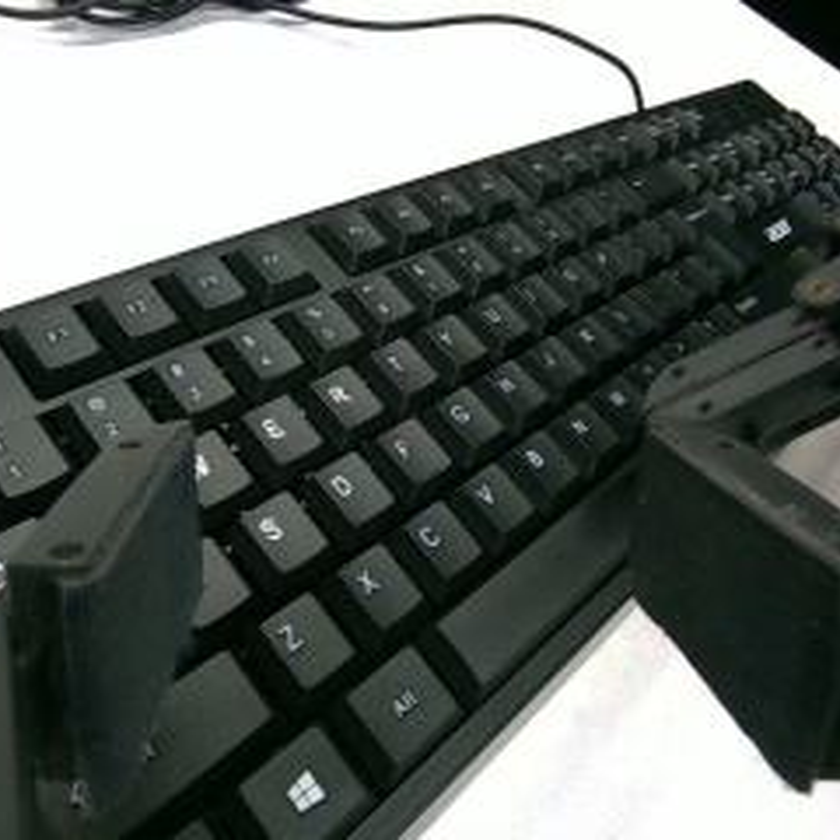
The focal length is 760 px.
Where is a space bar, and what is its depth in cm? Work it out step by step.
Position in the image: (484, 638)
Edges: (514, 561), (565, 614)
Size in pixels = sqrt((565 - 514)^2 + (614 - 561)^2) = 74 px
Actual size: about 1.5 cm
Depth = focal length * actual size / size in pixels = 760 * 1.5 / 74 = 15.4 cm
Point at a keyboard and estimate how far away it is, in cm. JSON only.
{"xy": [404, 348], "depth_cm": 18.6}
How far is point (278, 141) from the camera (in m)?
0.257
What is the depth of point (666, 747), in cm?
16.9
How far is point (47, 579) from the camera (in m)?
0.068
